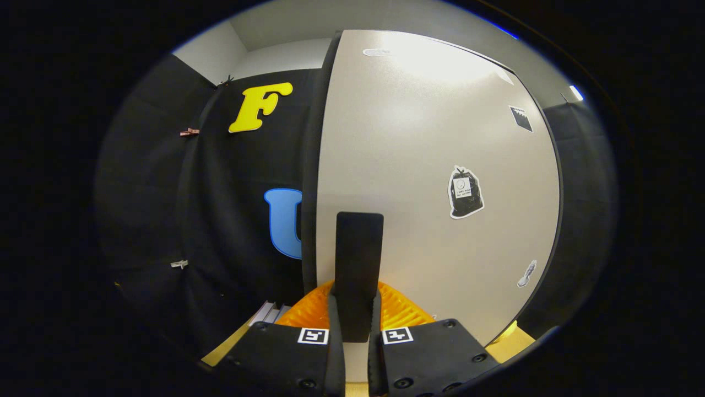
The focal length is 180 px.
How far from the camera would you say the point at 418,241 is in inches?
5.51

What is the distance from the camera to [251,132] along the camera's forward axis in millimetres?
593

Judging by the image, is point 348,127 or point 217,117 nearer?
point 348,127

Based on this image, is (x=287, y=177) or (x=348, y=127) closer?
(x=348, y=127)

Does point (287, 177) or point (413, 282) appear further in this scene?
point (287, 177)

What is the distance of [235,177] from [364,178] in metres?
0.651

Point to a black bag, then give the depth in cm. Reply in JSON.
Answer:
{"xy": [465, 193], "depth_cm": 13.7}

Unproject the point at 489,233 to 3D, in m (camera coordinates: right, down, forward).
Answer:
(0.135, 0.034, 0.136)

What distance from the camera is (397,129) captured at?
140 millimetres

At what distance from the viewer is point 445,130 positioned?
0.452 ft

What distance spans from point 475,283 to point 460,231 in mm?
74

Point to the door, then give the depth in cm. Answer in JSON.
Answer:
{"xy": [435, 165], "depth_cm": 13.9}

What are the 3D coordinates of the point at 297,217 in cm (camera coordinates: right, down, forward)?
(-19.3, 5.6, 57.8)

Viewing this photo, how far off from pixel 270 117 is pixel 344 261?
74.9 centimetres

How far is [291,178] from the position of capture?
0.598 meters

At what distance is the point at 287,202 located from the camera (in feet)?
1.895

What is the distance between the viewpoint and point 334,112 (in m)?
0.144

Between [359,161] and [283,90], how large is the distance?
795 millimetres

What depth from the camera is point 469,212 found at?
0.137 m
